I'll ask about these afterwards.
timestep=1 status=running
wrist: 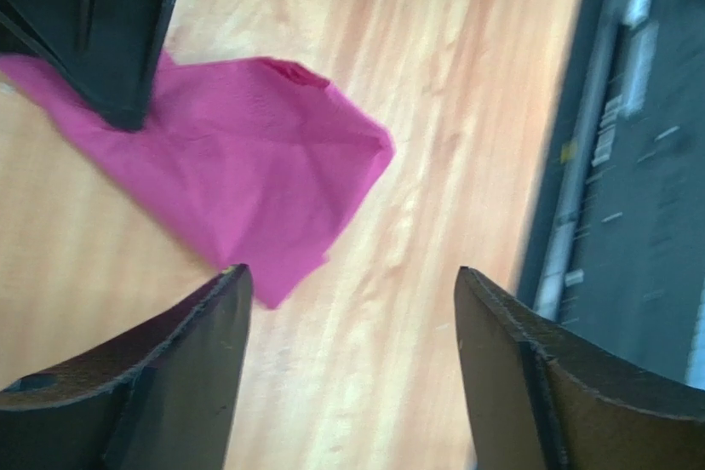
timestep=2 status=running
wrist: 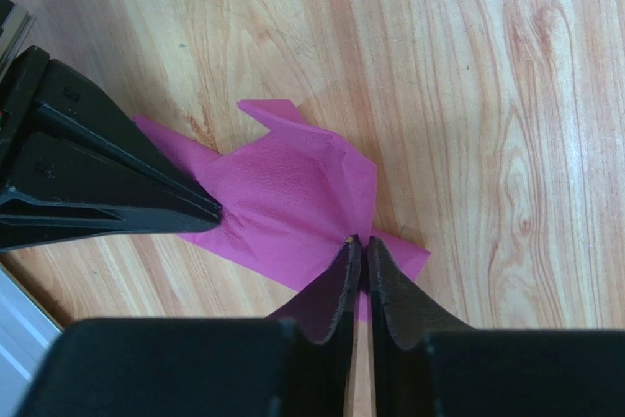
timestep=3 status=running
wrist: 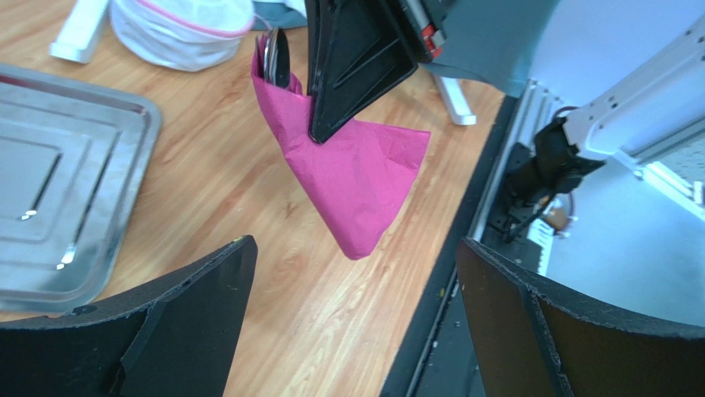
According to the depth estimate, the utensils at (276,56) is 20.8cm from the camera.
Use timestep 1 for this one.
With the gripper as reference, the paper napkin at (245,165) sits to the left.
